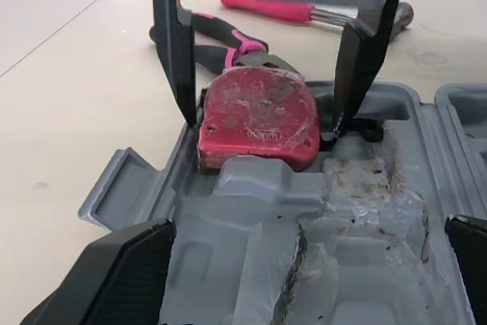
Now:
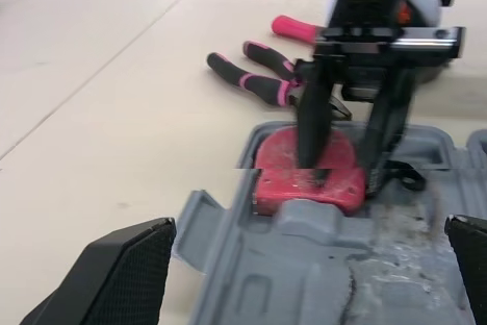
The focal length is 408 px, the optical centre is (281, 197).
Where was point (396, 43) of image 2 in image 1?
moved
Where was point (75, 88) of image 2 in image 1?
[6, 64]
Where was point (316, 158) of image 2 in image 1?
moved
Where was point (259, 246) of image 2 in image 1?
[200, 211]
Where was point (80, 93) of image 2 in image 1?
[11, 69]
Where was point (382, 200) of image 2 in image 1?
[337, 153]
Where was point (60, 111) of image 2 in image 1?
out of view
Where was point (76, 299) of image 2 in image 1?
on the gripper
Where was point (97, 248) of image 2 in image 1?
on the gripper
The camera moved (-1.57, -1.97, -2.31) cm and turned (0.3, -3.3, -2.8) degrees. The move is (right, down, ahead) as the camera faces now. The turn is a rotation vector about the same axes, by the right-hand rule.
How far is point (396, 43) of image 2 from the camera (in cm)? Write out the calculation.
In image 1: it moved, so can't triangulate
Depth ~ 19.9 cm
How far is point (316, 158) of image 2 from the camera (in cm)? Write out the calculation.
In image 1: it moved, so can't triangulate
Depth ~ 22.4 cm
